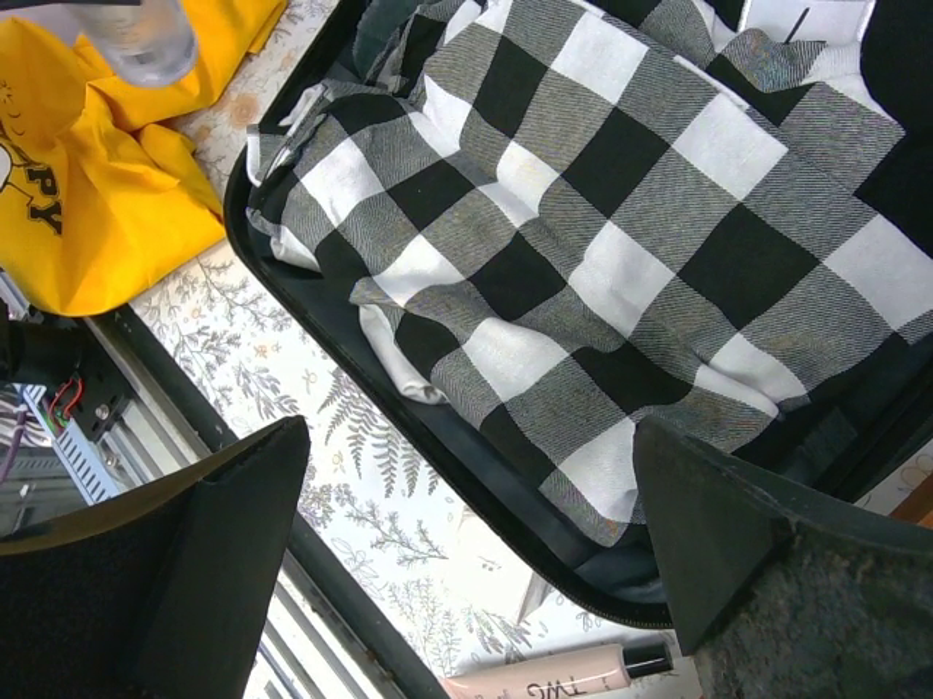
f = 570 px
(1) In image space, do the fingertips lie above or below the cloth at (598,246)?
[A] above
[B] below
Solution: [B] below
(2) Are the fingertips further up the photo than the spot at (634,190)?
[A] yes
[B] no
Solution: [B] no
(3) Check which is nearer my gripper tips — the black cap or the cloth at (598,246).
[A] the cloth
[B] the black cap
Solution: [A] the cloth
